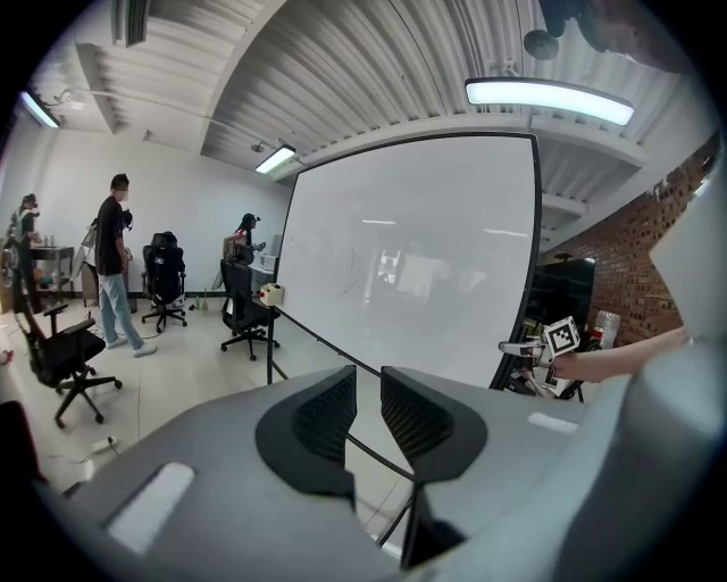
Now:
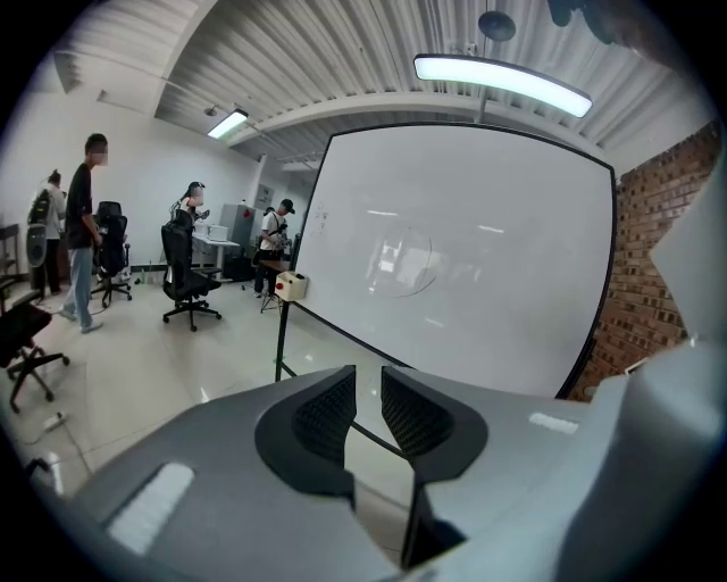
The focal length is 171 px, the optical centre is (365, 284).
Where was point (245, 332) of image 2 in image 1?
[305, 362]
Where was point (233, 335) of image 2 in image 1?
[293, 365]
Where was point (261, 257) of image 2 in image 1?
hidden
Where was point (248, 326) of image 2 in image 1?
[306, 356]
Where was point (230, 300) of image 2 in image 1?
[285, 328]
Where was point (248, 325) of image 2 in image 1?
[306, 354]
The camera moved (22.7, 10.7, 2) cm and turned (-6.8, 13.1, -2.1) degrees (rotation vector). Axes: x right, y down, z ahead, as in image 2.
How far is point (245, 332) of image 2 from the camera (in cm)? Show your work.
In image 1: (305, 362)
Lens distortion: too large to triangulate
Estimated depth ~ 163.7 cm
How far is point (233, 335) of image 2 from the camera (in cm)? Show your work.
In image 1: (293, 365)
Lens distortion: too large to triangulate
Estimated depth ~ 150.2 cm
